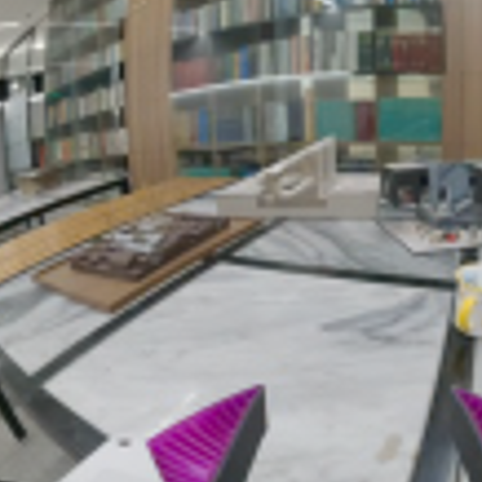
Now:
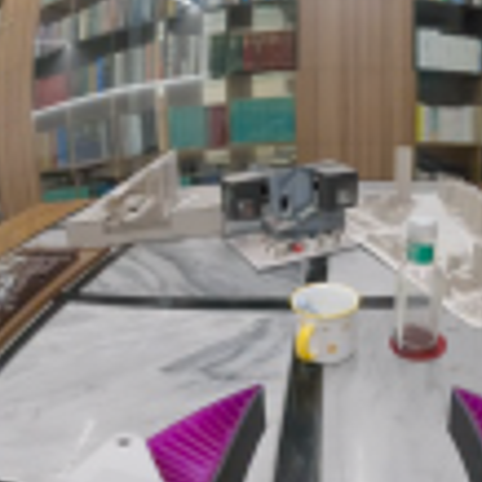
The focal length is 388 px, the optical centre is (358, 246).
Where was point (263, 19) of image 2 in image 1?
[406, 22]
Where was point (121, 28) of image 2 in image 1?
[267, 20]
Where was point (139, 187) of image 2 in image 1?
[296, 167]
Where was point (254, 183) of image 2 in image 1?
[415, 172]
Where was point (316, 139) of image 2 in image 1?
[462, 142]
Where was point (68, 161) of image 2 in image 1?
[209, 142]
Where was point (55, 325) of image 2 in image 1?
[205, 280]
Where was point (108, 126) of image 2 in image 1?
[253, 112]
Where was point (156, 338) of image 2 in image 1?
[315, 300]
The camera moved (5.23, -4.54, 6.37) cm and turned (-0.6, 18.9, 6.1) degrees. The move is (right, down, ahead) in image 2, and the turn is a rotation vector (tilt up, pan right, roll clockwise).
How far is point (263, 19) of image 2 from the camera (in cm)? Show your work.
Same point in image 1: (406, 22)
Lens distortion: too large to triangulate
Estimated depth: about 225.0 cm
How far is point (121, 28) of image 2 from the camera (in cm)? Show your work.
Same point in image 1: (267, 20)
Lens distortion: too large to triangulate
Estimated depth: about 203.0 cm
